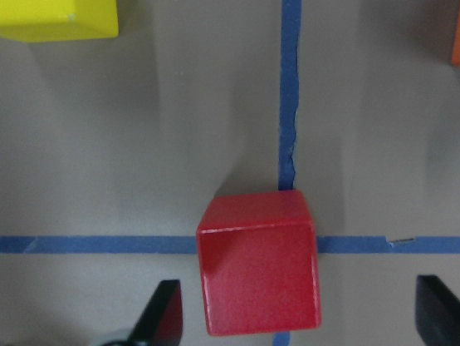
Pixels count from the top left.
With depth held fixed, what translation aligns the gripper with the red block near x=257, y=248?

left by 1.6 centimeters / up by 1.5 centimeters

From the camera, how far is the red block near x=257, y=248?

about 16.1 centimeters

